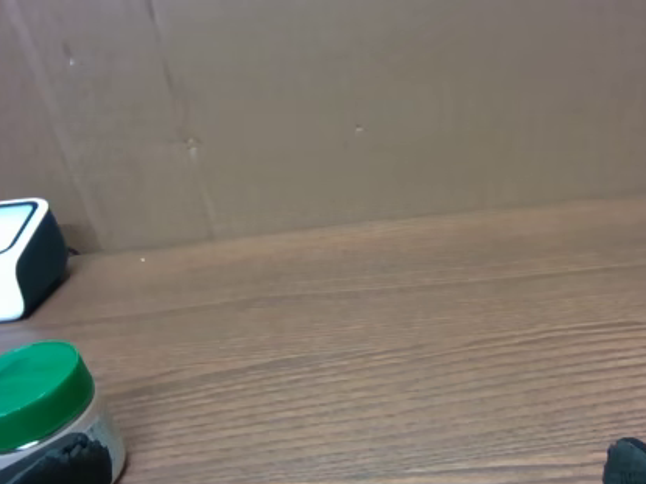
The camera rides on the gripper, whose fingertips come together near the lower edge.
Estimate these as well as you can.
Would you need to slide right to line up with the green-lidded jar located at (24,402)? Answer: No
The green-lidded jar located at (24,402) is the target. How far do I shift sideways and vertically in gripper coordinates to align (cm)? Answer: 17.6 cm left / 9.4 cm down
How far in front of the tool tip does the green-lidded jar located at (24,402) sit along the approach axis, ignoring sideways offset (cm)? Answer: About 13.5 cm
